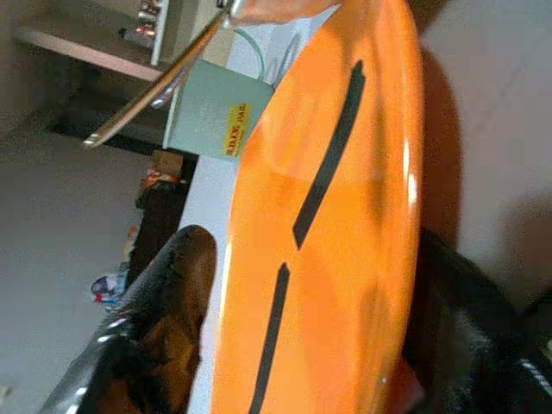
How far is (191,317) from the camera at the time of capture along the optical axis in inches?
2.97

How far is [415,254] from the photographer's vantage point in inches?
2.78

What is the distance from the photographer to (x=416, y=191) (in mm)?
73

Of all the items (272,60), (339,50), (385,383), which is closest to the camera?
(385,383)

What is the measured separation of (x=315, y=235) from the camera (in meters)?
0.139

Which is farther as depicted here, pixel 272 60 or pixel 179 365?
pixel 272 60

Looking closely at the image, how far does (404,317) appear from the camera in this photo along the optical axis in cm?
6.9

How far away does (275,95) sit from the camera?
8.94 inches

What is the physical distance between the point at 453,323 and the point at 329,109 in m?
0.108

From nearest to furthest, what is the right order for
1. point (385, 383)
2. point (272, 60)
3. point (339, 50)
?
point (385, 383) < point (339, 50) < point (272, 60)

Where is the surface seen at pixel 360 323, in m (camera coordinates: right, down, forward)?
(0.022, 0.031, 0.090)

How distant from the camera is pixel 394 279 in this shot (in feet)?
0.228

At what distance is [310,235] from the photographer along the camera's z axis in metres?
0.143

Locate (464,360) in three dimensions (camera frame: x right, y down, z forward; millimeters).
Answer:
(35, 29, 64)

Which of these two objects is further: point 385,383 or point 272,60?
point 272,60

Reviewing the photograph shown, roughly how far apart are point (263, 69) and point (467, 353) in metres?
0.320

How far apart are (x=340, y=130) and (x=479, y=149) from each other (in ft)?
0.208

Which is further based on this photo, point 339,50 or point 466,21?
point 339,50

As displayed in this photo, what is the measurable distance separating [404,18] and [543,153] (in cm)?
4.4

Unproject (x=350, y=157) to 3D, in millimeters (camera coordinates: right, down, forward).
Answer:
(26, -16, 124)

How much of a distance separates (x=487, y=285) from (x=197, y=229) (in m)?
0.074

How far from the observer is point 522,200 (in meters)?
0.072

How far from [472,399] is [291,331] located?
0.289 ft
